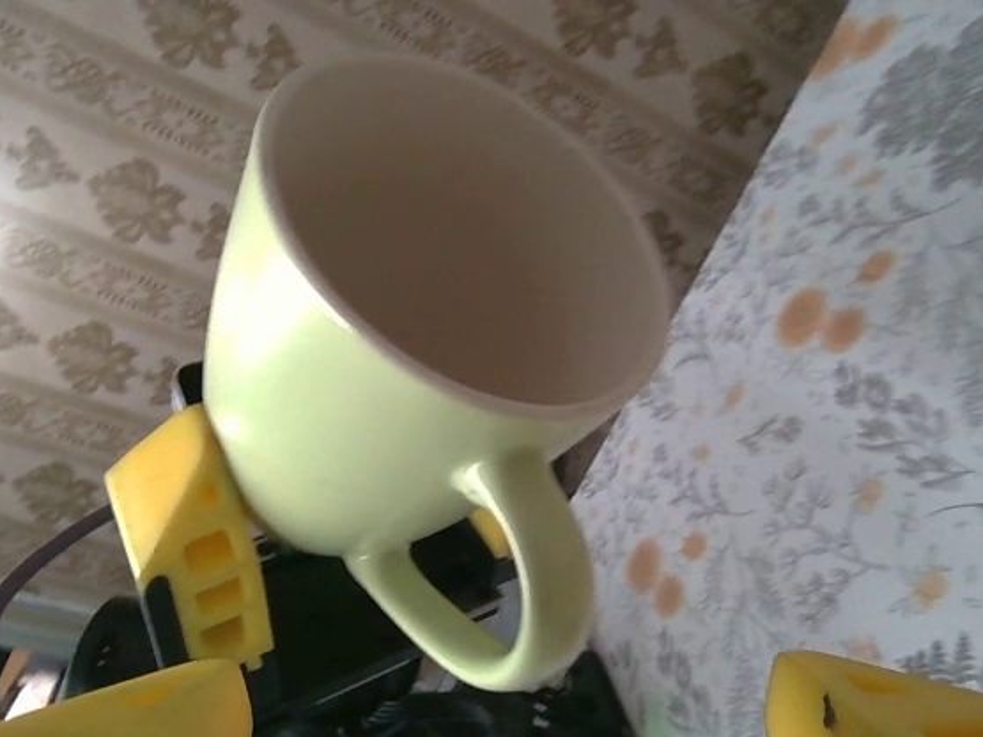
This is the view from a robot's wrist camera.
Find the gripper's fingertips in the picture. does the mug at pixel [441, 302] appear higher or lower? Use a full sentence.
The mug at pixel [441, 302] is higher in the picture.
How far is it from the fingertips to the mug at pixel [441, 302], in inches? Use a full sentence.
The gap between the jaw tips and the mug at pixel [441, 302] is about 4 inches.
